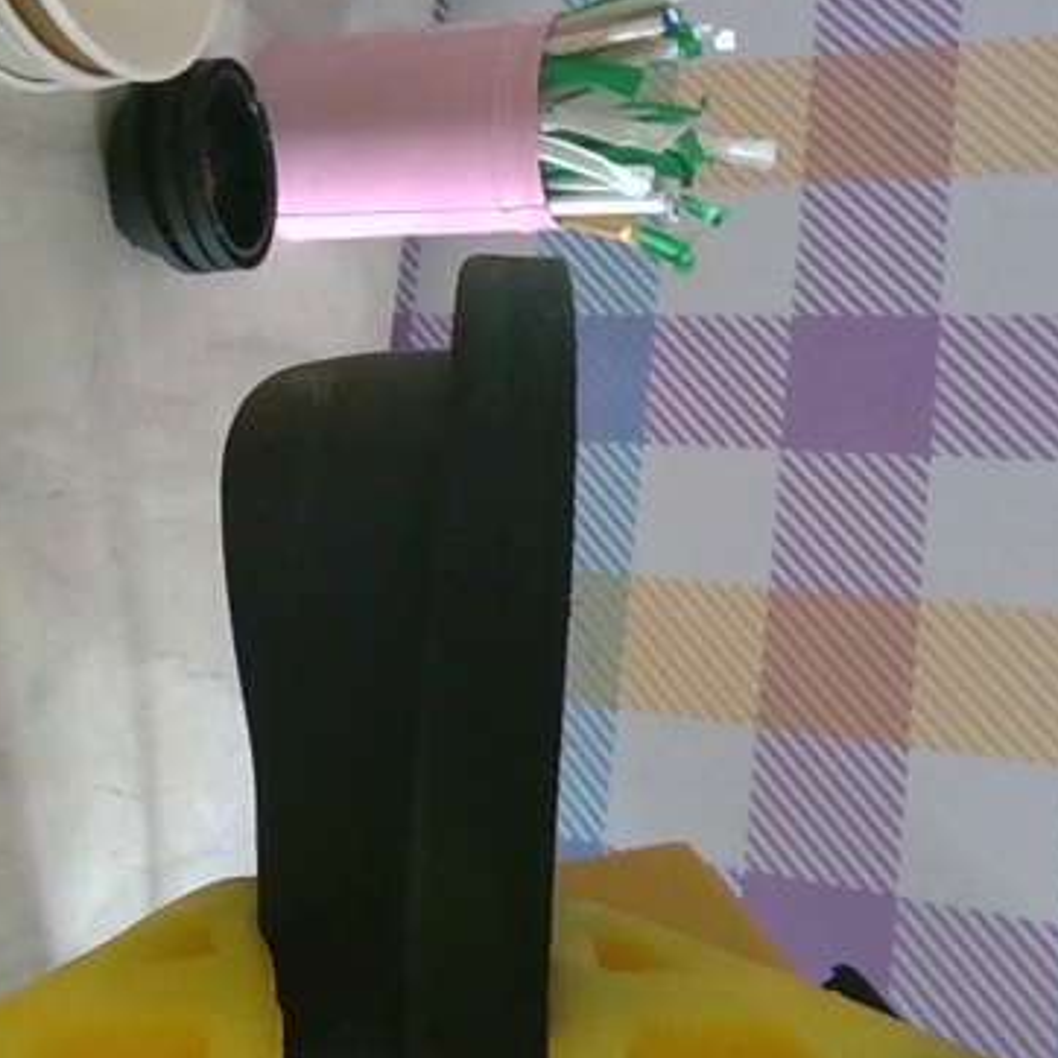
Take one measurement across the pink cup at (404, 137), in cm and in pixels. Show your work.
Real size ≈ 9.7 cm
Edges: (401, 32), (408, 234)
Size in pixels = √((408 − 401)² + (234 − 32)²) = 202 px
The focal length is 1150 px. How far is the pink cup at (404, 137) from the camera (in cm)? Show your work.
Distance from the camera = focal length × real size / size in pixels = 1150 × 9.7 / 202 = 55.2 cm
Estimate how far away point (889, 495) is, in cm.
70.4
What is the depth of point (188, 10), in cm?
29.7
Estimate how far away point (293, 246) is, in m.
0.642
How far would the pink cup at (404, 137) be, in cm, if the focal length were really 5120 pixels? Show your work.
Distance from the camera = focal length × real size / size in pixels = 5120 × 9.7 / 202 = 245.9 cm
